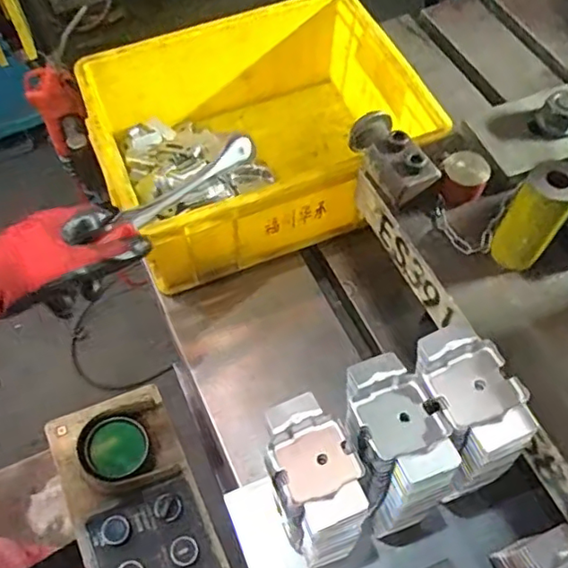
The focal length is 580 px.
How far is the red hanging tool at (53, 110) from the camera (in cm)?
76.7
